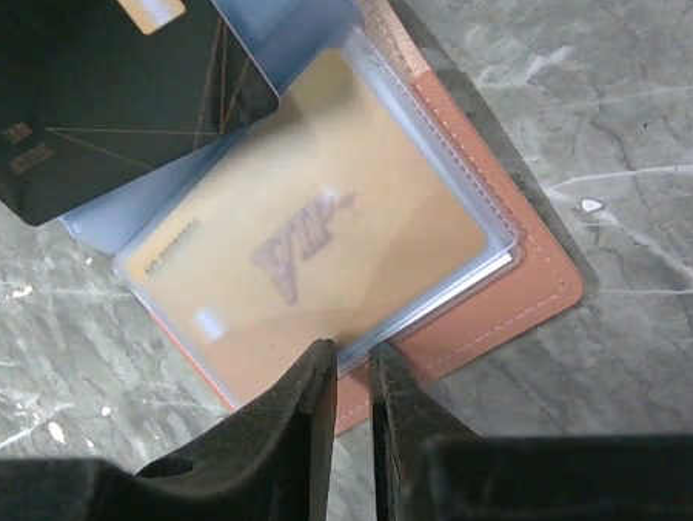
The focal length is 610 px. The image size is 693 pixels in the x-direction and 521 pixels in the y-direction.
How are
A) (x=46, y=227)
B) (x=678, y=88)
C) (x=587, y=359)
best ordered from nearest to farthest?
(x=678, y=88) → (x=587, y=359) → (x=46, y=227)

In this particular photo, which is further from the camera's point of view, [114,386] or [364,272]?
[114,386]

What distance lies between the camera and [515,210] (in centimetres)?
13.0

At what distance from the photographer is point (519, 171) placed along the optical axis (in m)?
0.129

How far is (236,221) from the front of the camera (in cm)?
15.0

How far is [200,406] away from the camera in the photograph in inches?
7.30

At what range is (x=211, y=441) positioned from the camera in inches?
3.32

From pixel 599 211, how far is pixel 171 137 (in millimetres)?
91

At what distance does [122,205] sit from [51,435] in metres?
0.109

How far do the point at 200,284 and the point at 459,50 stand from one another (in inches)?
3.41

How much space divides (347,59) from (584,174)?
5.5cm

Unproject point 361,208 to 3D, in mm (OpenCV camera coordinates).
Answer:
(3, -12, 137)

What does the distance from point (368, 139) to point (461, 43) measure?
28 mm

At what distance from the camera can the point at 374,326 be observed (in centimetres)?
14.5

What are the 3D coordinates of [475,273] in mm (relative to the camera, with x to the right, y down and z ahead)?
(29, 3, 134)

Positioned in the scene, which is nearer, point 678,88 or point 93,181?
point 678,88

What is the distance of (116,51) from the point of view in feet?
0.386

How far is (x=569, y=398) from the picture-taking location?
5.39 inches

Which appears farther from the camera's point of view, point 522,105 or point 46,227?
point 46,227

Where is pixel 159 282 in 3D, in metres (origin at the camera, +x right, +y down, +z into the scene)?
(-0.051, 0.006, 0.166)

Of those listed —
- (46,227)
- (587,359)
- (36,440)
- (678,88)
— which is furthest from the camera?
(36,440)

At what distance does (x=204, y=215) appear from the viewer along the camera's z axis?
0.154 m

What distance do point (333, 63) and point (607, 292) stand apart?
0.251 ft
